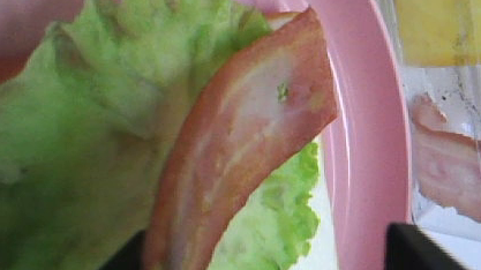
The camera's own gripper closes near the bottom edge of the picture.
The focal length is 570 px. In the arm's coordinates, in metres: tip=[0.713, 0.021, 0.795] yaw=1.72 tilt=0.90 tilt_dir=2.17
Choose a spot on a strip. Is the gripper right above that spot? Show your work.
Strip: pixel (268, 102)
Going straight down, the gripper lands at: (217, 252)
Offset right in the image ≈ 0.042 m
Offset up in the image ≈ 0.035 m
Image right, in the arm's axes = (cos(yaw), sin(yaw)) = (cos(1.72), sin(1.72)) = (-0.149, 0.989)
Image up, in the arm's axes = (-sin(yaw), cos(yaw)) = (-0.989, -0.149)
Move = offset right * image right + offset up * image up = 0.042 * (-0.149, 0.989) + 0.035 * (-0.989, -0.149) = (-0.041, 0.036) m
Goal = tip + move = (0.713, 0.021) + (-0.041, 0.036) = (0.672, 0.057) m
Length of the move = sqrt((-0.041)^2 + 0.036^2) = 0.055 m
Lined up (within 0.02 m)? 0.055 >= 0.02, so no
